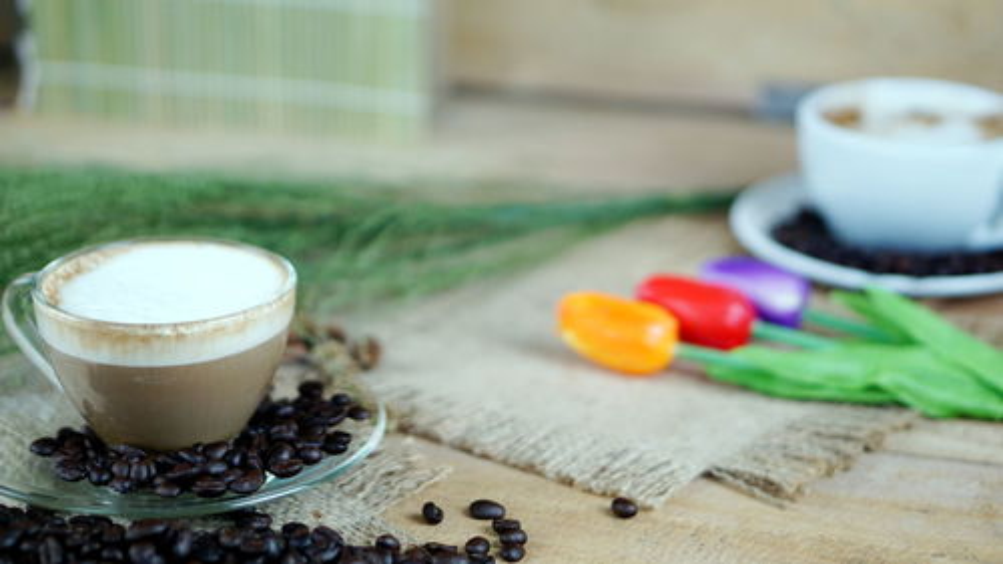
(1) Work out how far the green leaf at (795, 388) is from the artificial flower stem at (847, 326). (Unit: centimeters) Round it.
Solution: 6 cm
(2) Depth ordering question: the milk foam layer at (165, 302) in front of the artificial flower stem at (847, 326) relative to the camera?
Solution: Yes
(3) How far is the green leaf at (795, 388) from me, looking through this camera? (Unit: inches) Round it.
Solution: 32 in
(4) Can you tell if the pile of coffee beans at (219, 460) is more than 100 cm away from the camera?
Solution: No
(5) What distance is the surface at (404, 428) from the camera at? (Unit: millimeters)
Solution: 787 mm
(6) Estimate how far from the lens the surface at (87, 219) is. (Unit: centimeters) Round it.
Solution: 85 cm
